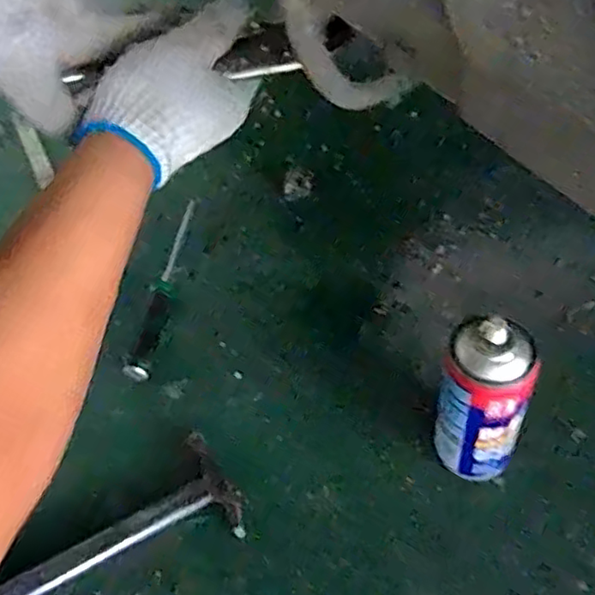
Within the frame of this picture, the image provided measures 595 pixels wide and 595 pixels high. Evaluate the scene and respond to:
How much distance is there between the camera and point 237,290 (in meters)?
0.698

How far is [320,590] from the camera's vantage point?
50.6 centimetres

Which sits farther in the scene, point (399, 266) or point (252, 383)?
point (399, 266)

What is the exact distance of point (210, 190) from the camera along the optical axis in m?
0.776

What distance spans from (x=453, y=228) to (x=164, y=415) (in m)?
0.378

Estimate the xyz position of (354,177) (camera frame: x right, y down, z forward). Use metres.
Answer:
(0.070, -0.147, 0.780)

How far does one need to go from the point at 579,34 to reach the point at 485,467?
1.310 ft

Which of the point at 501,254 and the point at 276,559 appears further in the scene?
the point at 501,254

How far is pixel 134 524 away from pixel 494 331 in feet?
1.107

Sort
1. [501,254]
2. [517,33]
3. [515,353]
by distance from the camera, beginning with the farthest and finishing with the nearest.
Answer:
[501,254] > [515,353] > [517,33]

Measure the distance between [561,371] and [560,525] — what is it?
0.147 m

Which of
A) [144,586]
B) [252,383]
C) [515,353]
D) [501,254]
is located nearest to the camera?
[515,353]

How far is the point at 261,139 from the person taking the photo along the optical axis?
821 mm

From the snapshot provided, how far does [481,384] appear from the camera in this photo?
0.438 m

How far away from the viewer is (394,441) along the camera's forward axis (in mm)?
588

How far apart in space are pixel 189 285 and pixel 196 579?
307 millimetres

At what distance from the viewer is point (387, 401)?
61.1 centimetres

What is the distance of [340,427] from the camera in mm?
599

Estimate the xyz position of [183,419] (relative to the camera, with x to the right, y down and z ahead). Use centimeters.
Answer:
(-10.8, 11.6, 60.2)

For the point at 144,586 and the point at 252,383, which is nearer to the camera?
the point at 144,586

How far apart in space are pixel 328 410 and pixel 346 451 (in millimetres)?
46

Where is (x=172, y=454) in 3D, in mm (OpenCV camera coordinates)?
(-114, 144, 579)

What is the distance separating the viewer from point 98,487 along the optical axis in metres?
0.565
